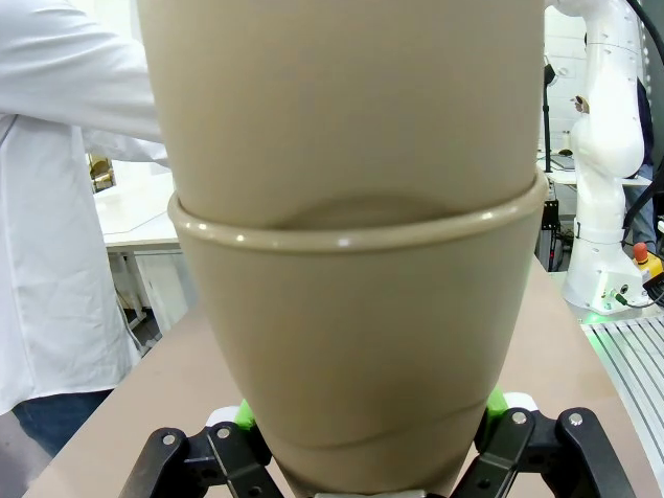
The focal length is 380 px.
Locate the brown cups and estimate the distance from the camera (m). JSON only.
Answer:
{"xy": [352, 312], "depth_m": 0.061}

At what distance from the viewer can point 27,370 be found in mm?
395

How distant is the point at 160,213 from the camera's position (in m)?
1.418

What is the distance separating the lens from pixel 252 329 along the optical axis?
6.8 centimetres

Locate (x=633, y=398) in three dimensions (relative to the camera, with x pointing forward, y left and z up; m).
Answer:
(0.430, -0.478, -0.233)

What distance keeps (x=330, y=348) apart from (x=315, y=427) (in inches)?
1.04

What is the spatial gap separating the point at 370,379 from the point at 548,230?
2.042m

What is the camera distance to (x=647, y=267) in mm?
674

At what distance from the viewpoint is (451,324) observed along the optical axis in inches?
2.56

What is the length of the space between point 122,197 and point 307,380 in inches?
54.08

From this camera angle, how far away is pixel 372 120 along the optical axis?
5.0 cm

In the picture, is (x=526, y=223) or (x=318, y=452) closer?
(x=526, y=223)

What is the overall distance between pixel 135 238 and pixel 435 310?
130.6 cm

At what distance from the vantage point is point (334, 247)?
0.184 ft

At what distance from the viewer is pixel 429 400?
0.075 meters

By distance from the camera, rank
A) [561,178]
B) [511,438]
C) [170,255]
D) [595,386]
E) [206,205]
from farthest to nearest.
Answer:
[170,255]
[561,178]
[595,386]
[511,438]
[206,205]

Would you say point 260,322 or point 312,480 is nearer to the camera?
point 260,322

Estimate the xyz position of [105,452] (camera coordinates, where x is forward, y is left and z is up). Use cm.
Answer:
(31.4, 24.4, -21.7)
